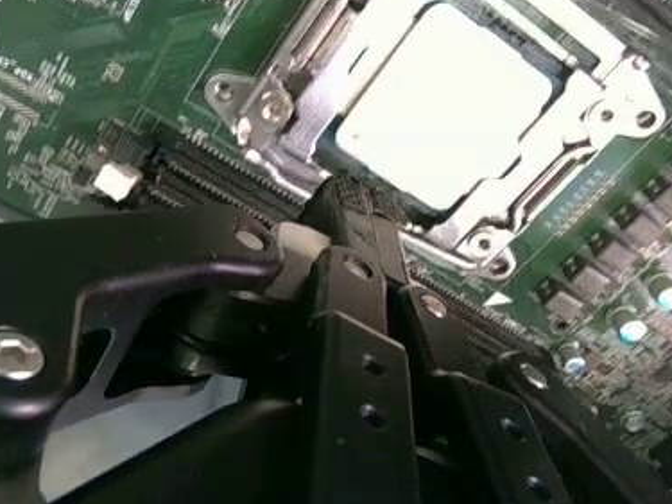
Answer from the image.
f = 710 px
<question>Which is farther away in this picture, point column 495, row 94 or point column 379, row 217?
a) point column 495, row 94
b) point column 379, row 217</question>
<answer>a</answer>
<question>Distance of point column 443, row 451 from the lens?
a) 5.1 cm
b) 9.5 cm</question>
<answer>b</answer>
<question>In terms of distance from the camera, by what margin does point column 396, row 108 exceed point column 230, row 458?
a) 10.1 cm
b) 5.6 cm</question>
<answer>a</answer>
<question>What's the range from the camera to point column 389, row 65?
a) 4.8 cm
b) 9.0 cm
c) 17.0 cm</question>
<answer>c</answer>
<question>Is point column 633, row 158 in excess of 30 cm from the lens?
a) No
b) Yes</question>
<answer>a</answer>
